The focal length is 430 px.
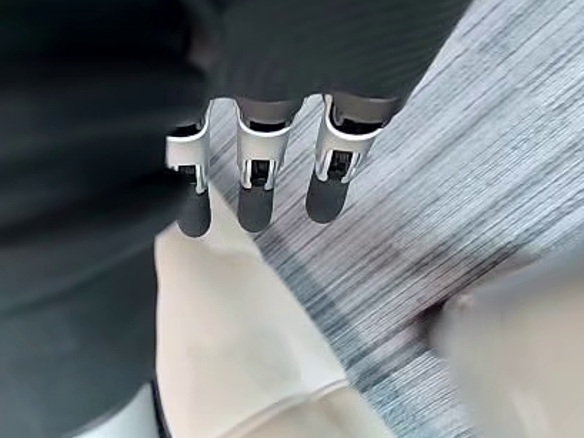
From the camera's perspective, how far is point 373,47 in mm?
84

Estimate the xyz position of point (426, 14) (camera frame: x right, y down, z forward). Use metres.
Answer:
(0.021, -0.033, 0.079)

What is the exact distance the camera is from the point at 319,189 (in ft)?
0.566

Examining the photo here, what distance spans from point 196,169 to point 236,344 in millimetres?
238

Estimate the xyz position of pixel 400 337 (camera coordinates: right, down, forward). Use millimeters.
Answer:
(142, 159, 597)

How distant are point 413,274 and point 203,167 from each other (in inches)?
19.87

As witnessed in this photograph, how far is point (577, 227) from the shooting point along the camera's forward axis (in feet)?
1.846

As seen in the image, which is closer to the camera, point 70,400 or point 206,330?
point 70,400

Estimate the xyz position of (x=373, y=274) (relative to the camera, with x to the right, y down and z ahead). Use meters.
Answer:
(0.110, 0.078, 0.619)

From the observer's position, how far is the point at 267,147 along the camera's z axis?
0.158 m

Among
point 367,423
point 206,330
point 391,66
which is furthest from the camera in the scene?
point 367,423

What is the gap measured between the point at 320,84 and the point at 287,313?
428mm

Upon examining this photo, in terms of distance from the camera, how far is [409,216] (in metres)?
0.616

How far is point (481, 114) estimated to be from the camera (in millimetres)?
607

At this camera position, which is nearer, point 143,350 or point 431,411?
point 143,350

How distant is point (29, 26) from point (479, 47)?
0.662 m

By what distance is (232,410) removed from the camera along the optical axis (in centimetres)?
29.8

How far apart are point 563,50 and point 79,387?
2.207 ft

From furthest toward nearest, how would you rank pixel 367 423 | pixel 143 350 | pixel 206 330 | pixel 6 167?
pixel 367 423 > pixel 206 330 > pixel 143 350 > pixel 6 167

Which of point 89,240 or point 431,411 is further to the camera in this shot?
point 431,411

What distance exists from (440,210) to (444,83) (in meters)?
0.167

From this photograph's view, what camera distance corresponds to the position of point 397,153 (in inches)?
24.93

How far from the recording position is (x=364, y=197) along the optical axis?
2.093 feet
